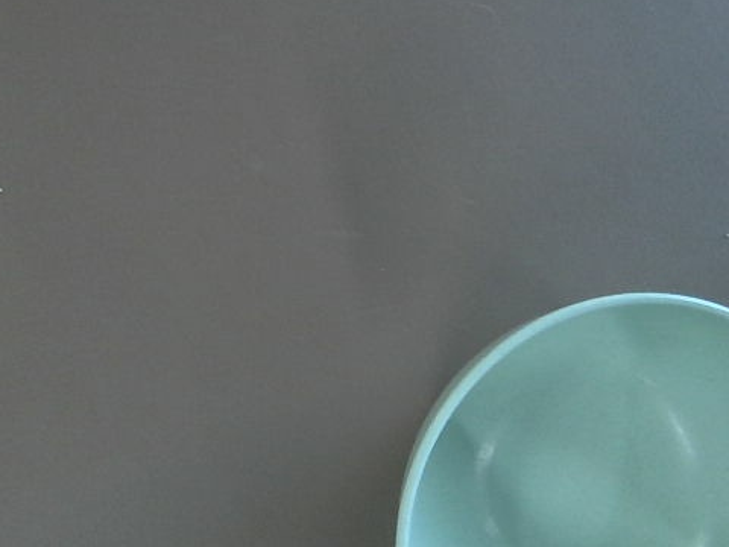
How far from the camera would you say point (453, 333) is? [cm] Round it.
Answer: ~26 cm.
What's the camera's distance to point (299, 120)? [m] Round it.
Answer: ~0.25 m.
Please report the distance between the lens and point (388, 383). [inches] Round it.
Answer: ~10 in.
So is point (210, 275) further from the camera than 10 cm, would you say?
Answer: Yes.
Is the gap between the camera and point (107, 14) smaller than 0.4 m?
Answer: Yes.
